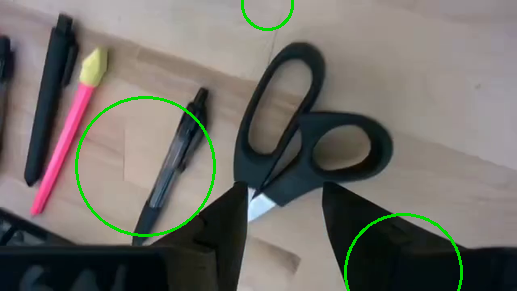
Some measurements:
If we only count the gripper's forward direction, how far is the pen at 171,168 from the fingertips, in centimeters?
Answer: 4.7 cm
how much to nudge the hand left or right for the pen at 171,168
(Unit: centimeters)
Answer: 6.3 cm to the left
